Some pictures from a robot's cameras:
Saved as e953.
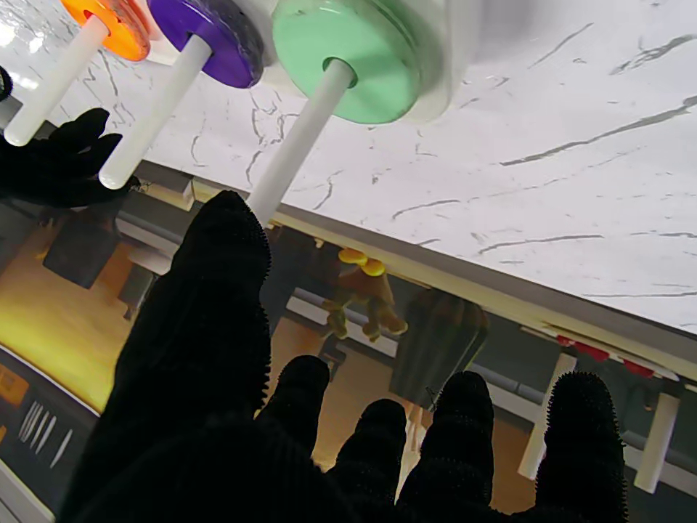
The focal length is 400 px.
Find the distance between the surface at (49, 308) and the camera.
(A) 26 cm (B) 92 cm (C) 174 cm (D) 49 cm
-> B
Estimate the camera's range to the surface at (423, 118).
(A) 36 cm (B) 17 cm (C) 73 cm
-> B
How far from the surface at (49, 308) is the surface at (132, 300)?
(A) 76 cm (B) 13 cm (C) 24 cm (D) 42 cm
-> C
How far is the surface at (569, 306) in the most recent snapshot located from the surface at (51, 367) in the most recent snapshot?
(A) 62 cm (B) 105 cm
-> B
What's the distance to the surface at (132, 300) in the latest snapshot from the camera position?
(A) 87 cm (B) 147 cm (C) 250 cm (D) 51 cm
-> A
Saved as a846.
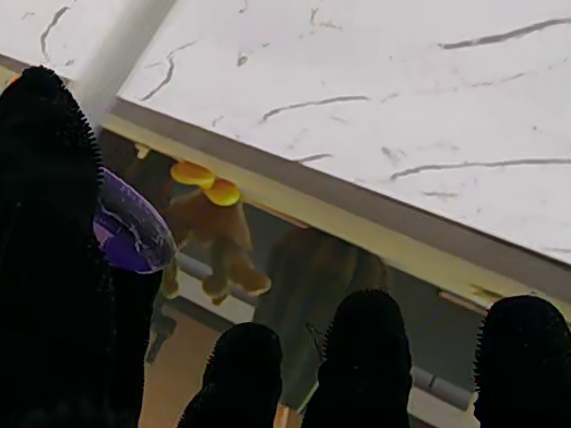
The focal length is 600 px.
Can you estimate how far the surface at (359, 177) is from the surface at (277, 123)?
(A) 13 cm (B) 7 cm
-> B
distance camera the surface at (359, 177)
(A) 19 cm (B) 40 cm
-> B
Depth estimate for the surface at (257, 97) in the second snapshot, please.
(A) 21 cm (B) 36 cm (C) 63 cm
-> B
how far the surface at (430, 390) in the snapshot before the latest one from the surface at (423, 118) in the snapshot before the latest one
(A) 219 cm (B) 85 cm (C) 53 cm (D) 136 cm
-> C
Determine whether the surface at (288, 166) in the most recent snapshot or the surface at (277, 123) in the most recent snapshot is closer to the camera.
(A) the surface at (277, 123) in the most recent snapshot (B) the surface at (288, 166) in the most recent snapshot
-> A
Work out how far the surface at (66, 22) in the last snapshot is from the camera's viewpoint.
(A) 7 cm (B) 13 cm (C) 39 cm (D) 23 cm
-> C
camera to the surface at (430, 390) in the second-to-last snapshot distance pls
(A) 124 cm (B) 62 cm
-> B
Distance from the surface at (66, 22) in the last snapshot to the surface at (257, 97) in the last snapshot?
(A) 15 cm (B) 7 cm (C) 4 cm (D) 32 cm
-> A
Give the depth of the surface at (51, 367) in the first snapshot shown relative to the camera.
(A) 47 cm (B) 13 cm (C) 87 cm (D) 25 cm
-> C
